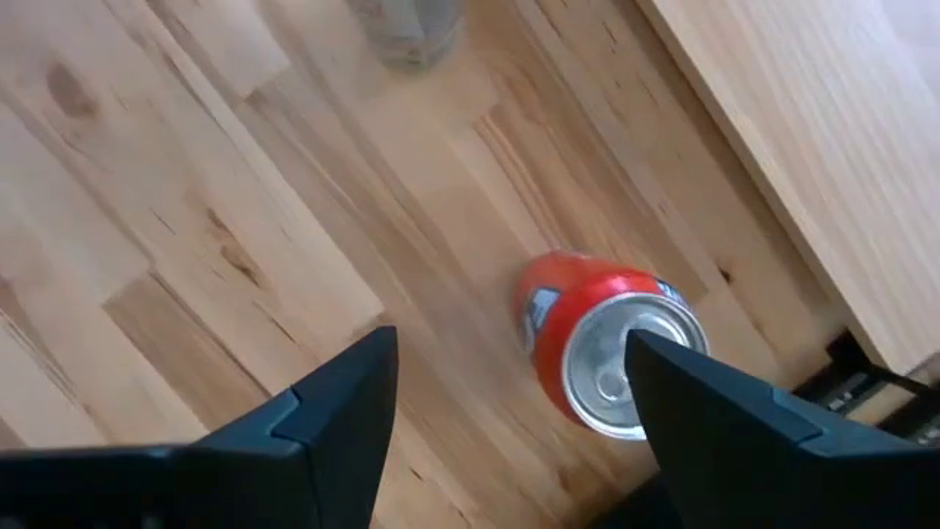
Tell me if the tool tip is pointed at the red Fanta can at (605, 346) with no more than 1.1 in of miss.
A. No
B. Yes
A
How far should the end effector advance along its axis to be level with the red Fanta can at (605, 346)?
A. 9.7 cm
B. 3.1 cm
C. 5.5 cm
C
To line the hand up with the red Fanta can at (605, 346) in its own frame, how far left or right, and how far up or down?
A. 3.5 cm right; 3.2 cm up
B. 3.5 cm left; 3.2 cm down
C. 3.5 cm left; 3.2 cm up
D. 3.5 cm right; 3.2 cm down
D
